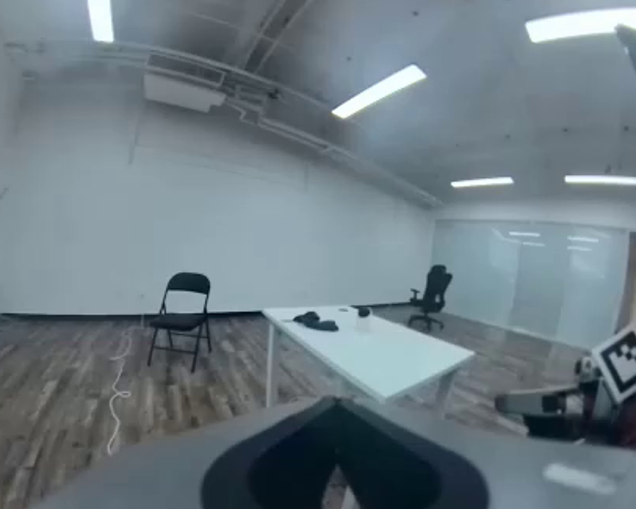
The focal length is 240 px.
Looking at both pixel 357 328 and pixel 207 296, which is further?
pixel 207 296

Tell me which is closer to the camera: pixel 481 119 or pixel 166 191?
pixel 166 191

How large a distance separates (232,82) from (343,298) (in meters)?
3.730

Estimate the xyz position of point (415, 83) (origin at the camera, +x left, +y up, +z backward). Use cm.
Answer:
(-129.3, 239.3, -281.5)

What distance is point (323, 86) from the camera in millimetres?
2968

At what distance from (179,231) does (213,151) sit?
1120mm

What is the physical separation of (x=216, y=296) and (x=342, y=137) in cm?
313.8

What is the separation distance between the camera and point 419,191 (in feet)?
14.985

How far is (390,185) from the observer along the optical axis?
15.593ft

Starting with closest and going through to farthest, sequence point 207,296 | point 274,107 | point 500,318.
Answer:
point 207,296 → point 274,107 → point 500,318

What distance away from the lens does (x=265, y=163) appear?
3330 millimetres

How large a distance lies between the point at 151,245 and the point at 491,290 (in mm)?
5844

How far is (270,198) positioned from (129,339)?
8.270ft

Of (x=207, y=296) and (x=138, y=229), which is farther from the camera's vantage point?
(x=138, y=229)

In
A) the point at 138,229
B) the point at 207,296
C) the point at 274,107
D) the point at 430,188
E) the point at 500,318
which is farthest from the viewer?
the point at 430,188

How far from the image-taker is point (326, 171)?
3.911m

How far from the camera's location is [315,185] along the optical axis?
3818 millimetres

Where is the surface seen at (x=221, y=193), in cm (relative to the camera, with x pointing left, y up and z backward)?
(126.9, 82.6, -304.6)

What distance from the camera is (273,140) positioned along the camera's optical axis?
3350mm

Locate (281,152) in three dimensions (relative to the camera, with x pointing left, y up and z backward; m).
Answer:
(0.548, 1.518, -3.443)

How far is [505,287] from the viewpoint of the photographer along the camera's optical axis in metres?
3.892

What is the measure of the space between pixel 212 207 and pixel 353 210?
7.879 feet

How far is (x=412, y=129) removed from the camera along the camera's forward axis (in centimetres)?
386.9
